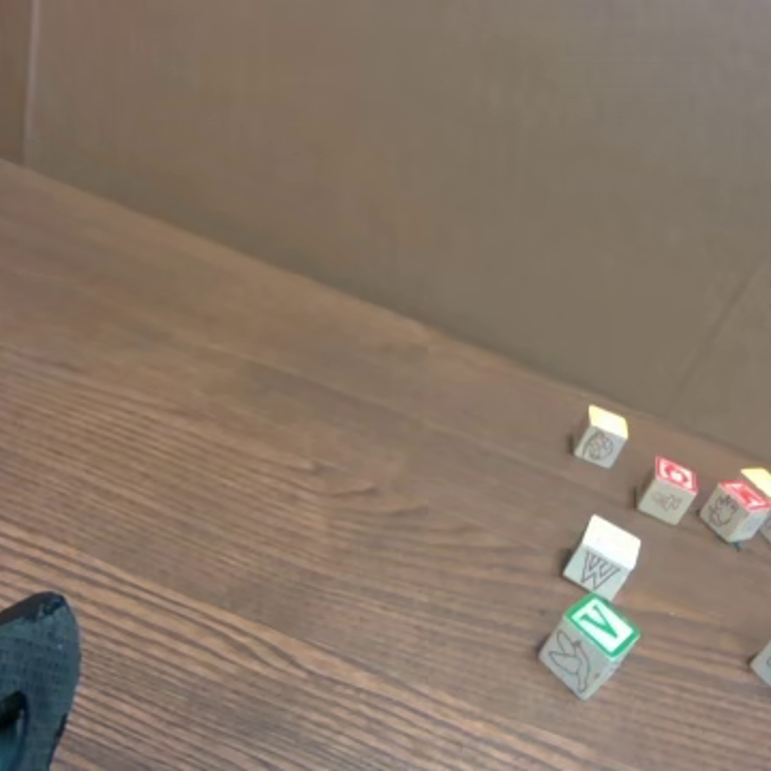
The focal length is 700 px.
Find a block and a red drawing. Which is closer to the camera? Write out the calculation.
Block: pixel (587, 645), depth ~ 31.4 cm
Red drawing: pixel (673, 472), depth ~ 48.2 cm
Comparison: 31.4 < 48.2
Answer: block
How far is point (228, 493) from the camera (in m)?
0.358
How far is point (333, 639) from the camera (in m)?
0.304
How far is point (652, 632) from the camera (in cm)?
37.9
